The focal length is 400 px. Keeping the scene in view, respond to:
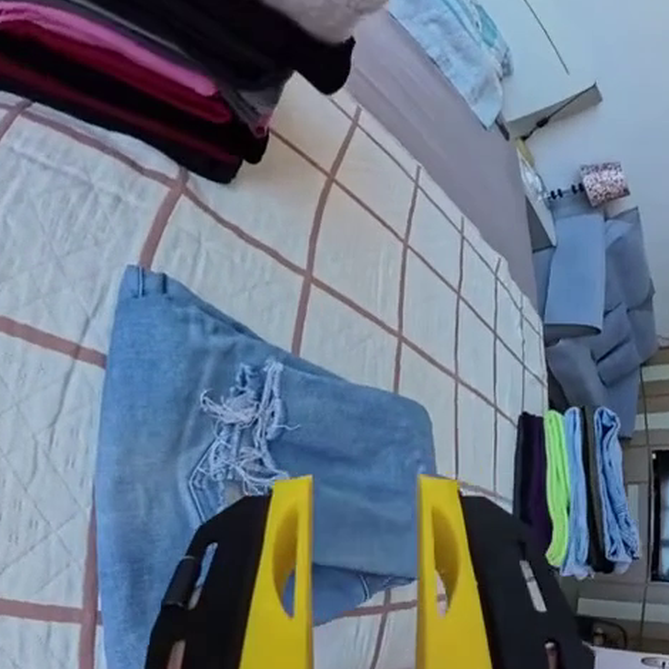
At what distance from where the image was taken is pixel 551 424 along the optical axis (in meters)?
0.983

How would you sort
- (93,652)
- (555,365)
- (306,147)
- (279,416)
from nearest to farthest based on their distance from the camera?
(93,652)
(279,416)
(306,147)
(555,365)

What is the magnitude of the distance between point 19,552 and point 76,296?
0.227m

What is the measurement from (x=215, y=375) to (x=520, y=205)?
1815 mm

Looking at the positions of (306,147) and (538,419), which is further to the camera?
(538,419)

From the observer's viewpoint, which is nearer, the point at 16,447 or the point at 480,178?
the point at 16,447

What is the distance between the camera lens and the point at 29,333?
0.296 metres

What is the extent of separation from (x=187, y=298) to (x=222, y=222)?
5.84 inches

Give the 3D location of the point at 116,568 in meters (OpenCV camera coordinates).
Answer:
(-0.180, 0.170, 0.252)

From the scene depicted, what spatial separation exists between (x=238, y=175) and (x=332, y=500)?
1.422ft

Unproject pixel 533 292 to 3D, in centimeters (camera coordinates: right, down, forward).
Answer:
(77.1, -20.9, 151.7)

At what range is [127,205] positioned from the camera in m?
0.402

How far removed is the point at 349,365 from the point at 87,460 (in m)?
0.372

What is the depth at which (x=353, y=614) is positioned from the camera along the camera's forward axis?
16.90 inches

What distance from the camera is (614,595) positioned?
302.7 cm

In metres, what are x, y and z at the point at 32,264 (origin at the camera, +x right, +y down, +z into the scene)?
(-0.269, -0.088, 0.316)

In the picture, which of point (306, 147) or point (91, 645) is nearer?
point (91, 645)

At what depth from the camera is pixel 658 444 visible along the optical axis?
3.519 meters

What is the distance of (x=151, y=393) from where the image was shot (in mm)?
318

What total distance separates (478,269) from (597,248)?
1.885 metres

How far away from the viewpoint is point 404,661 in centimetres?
47.1

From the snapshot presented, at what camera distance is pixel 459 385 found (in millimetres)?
820

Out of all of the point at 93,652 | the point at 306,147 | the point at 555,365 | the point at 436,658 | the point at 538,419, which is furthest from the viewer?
the point at 555,365
